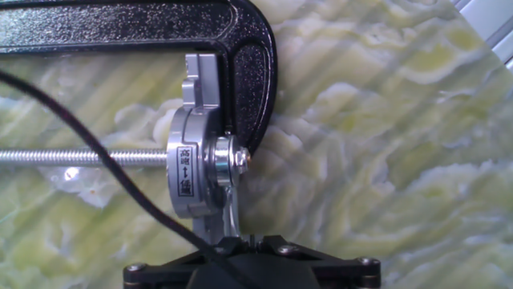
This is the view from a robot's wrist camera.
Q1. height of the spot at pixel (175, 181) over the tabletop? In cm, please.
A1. 8.9

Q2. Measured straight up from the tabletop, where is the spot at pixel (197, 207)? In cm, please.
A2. 8.0

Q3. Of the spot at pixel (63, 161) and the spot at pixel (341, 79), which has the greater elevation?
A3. spot at pixel (63, 161)

